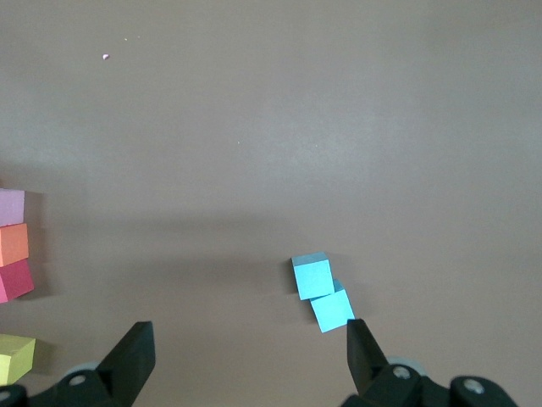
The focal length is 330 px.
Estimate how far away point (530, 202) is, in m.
0.59
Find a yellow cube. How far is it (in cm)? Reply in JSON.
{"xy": [15, 348], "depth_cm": 57.0}
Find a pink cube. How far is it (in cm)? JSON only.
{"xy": [12, 199], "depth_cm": 57.7}
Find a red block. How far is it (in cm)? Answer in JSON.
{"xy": [15, 279], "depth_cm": 56.0}
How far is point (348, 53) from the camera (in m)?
0.57
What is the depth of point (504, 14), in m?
0.56
